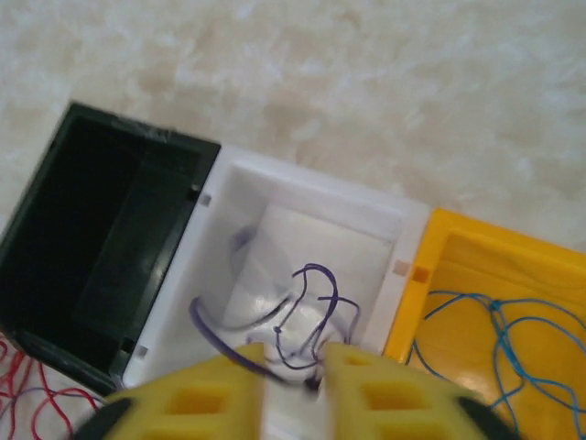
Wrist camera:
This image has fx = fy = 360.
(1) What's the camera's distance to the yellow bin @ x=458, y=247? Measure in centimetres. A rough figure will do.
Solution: 19
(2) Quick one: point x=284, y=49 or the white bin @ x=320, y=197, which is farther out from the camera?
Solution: point x=284, y=49
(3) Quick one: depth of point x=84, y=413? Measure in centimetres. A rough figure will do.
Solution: 27
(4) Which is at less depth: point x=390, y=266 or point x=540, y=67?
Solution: point x=390, y=266
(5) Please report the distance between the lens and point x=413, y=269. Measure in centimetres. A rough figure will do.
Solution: 17
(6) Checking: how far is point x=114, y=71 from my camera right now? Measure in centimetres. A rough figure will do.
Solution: 34
